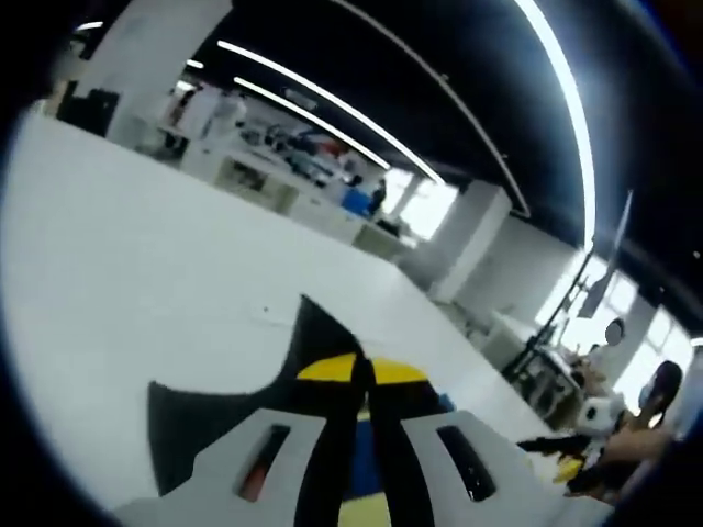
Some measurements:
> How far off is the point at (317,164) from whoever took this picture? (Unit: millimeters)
Its depth is about 5481 mm.
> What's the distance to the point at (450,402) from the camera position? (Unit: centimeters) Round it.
Roughly 35 cm from the viewpoint.
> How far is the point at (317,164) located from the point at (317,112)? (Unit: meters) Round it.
I get 1.48 m.
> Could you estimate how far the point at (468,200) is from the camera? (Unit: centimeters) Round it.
Roughly 437 cm.
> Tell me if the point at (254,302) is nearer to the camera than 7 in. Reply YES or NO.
NO
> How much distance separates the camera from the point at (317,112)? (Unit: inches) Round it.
205 in or so.
